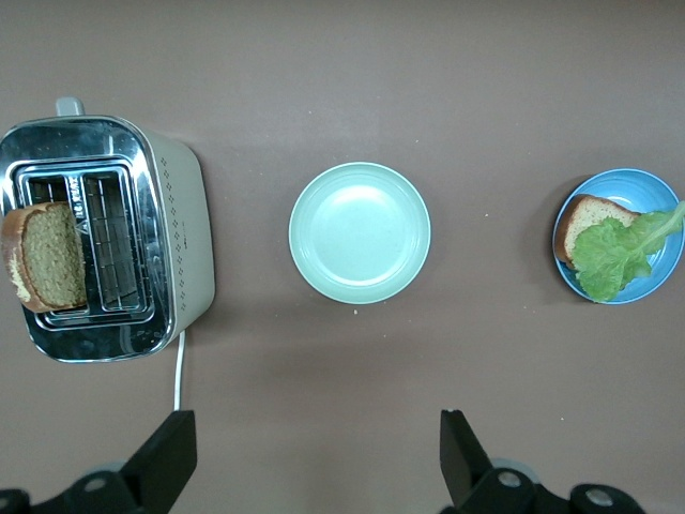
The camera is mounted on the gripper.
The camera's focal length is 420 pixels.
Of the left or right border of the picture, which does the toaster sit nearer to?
left
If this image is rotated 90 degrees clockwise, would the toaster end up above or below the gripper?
above
